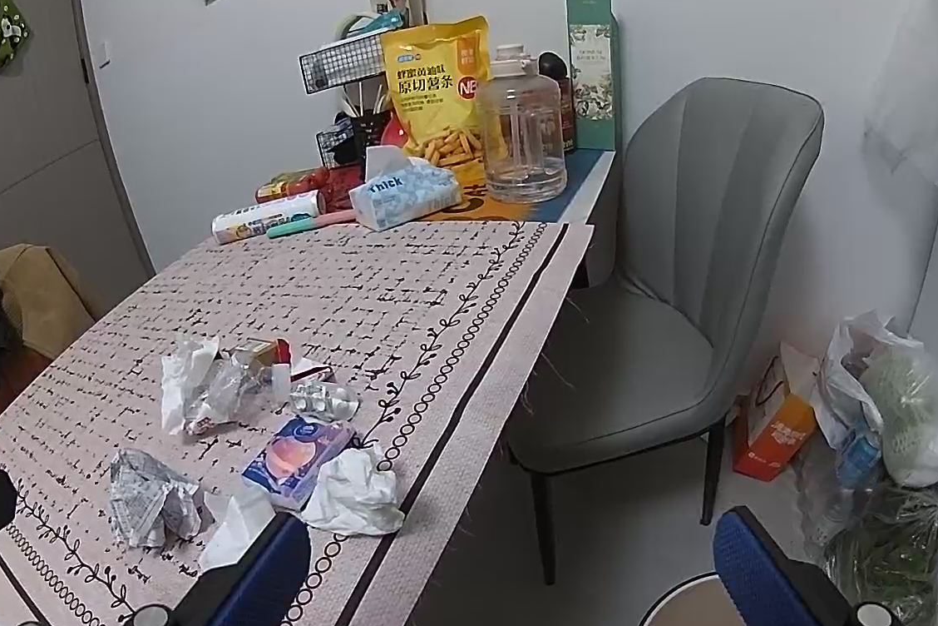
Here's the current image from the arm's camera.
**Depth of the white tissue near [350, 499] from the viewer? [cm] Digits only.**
26.9

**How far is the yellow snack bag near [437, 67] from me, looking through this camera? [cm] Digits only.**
72.8

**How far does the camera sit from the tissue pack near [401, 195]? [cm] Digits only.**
66.7

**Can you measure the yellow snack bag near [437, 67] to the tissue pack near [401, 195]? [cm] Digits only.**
26.0

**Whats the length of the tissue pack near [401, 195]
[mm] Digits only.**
151

